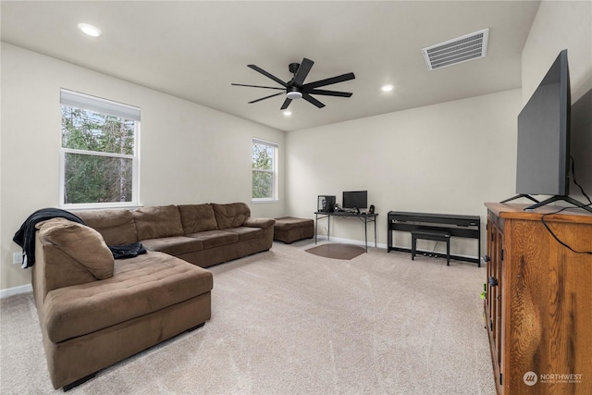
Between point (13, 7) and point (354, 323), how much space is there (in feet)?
13.1

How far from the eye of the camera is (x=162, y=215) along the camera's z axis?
379cm

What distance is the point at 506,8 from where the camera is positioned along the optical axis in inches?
83.3

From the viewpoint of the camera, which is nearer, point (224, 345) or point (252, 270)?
point (224, 345)

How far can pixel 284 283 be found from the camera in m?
3.08

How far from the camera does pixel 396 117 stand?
16.0ft

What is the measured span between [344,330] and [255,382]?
0.85 metres

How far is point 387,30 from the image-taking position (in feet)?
7.98

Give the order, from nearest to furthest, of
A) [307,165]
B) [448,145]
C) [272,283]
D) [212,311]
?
[212,311]
[272,283]
[448,145]
[307,165]

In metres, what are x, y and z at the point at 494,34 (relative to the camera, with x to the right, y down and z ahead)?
(1.95, -1.60, 2.46)

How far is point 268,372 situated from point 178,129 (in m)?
3.93

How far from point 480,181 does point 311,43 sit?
3448 mm

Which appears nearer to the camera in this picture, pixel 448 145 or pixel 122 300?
pixel 122 300

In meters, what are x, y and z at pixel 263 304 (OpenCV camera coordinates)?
(-0.33, 1.07, 2.51)

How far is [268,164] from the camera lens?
6.25 meters

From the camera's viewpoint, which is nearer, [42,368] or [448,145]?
[42,368]

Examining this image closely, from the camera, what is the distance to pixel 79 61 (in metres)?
3.04

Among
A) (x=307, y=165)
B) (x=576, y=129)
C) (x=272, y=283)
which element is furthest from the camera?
(x=307, y=165)

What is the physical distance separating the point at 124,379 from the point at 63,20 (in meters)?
3.04

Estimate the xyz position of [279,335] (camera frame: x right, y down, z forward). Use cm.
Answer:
(-13, 109, 200)

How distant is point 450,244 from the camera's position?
4.08 metres

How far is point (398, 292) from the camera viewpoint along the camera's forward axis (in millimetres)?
2820

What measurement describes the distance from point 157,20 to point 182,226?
9.03 ft
